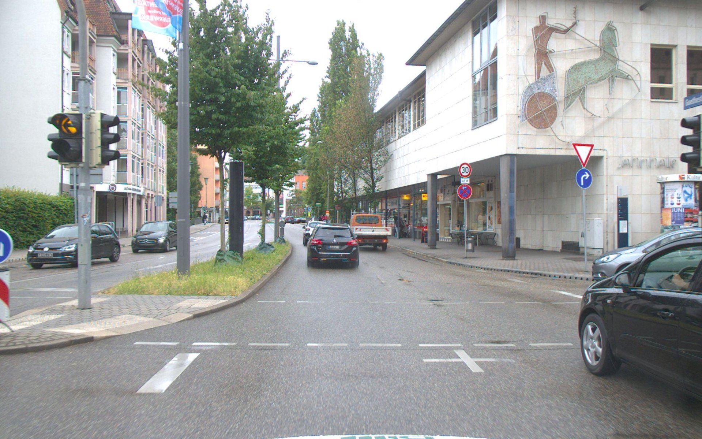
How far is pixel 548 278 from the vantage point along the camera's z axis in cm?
1741

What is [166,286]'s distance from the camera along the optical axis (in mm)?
12043

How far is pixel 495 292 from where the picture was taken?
13548 mm

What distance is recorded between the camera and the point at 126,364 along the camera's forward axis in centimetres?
642

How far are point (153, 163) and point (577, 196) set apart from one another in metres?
48.0

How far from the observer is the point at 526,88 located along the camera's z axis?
22117 millimetres

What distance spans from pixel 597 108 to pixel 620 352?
62.8 feet

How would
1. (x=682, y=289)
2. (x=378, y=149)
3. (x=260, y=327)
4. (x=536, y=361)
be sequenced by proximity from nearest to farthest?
(x=682, y=289) < (x=536, y=361) < (x=260, y=327) < (x=378, y=149)

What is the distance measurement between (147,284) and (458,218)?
103 feet

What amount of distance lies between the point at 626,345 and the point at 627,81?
20.1 meters

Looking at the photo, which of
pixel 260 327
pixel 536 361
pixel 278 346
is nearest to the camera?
pixel 536 361

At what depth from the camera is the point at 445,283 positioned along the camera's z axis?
15937mm

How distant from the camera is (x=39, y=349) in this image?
704cm

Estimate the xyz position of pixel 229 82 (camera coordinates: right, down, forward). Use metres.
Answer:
(-3.21, -3.47, 15.68)

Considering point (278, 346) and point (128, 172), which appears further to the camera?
point (128, 172)

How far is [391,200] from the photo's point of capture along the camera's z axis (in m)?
54.8

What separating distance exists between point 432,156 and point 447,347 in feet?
80.6

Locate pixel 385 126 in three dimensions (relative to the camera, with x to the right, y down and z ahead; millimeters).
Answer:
(2880, -7464, 49754)

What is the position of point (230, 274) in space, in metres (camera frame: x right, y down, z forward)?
(-2.94, 1.26, 14.43)

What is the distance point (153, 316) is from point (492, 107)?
17973 millimetres

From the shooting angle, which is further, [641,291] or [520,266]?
[520,266]

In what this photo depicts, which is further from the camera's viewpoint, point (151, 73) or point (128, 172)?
point (128, 172)

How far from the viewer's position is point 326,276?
1726 cm
